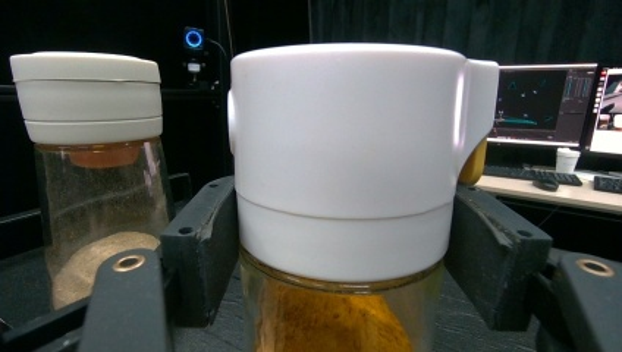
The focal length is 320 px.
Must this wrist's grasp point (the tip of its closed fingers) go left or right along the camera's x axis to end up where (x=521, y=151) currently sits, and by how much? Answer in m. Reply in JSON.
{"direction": "right", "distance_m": 0.971}

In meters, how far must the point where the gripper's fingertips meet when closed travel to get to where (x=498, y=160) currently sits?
1.683

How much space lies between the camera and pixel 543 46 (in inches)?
77.14

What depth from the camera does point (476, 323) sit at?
16.7 cm

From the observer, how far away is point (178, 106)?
111.1 cm

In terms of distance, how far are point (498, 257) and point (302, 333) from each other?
0.045 metres

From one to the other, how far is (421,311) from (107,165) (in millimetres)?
129

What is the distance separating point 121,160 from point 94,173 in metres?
0.011

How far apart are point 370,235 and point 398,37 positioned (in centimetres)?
273.1

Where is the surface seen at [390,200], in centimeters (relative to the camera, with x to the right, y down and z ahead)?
(1.6, 0.5, 6.2)

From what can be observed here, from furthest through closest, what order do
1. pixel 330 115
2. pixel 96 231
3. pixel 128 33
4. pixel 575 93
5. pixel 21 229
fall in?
pixel 575 93 > pixel 128 33 > pixel 21 229 > pixel 96 231 > pixel 330 115

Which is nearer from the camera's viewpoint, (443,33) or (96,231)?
(96,231)

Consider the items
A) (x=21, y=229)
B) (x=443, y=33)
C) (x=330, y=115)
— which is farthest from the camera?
(x=443, y=33)

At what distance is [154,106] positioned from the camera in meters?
0.142

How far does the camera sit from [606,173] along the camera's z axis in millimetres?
1287

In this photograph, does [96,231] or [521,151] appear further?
[521,151]

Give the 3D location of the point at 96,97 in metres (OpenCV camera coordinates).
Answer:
(-0.083, -0.030, 0.123)

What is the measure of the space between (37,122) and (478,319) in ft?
0.737

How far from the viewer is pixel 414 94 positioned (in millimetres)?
58

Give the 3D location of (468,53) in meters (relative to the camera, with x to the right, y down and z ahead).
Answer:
(1.099, -0.850, 2.204)

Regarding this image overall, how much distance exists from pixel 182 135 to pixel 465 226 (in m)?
1.192

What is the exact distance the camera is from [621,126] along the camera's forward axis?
1265 millimetres

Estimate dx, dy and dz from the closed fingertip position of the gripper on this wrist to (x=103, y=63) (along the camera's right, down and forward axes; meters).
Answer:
(-0.088, -0.050, 0.009)

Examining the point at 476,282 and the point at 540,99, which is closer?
the point at 476,282

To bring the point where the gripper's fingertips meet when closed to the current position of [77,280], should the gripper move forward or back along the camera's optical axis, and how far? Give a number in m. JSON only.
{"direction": "forward", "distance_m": 0.026}

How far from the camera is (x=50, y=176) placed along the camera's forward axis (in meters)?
0.130

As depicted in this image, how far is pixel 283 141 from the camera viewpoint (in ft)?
0.202
